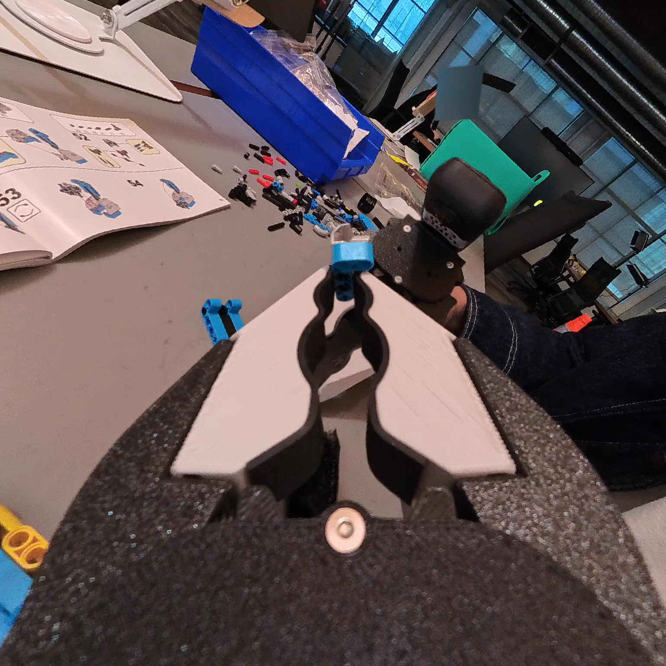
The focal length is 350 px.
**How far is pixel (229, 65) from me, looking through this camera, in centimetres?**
49.0 cm

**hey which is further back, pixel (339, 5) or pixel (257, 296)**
pixel (339, 5)

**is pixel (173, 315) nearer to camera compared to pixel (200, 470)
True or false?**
false

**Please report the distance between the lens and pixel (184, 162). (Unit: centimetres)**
35.2 cm

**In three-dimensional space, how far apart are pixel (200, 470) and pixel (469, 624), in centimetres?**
4.7 cm

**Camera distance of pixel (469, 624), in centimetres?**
4.5 cm

